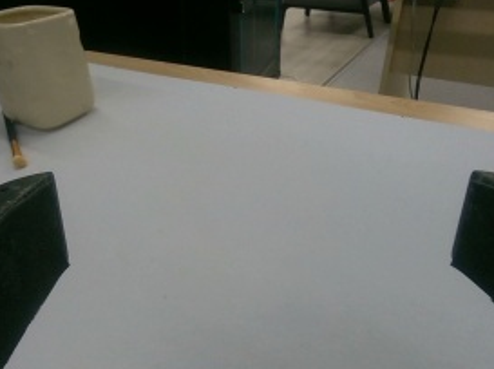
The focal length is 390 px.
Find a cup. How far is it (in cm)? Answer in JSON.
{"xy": [33, 64], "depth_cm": 37.4}
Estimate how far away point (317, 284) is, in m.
0.233
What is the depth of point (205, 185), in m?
0.323
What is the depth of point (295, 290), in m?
0.230
